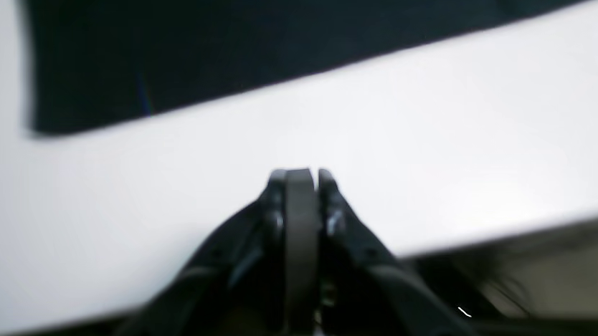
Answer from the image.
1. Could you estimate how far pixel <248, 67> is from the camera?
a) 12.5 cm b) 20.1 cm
b)
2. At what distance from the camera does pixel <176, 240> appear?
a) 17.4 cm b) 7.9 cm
a)
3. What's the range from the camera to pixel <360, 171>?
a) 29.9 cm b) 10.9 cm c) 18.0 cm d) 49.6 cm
c)
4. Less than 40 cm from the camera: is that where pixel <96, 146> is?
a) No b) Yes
b)
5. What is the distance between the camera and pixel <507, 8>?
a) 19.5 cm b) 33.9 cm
a)
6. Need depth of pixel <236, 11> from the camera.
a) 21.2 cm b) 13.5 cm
a)
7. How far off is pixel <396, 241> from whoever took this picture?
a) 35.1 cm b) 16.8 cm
b)
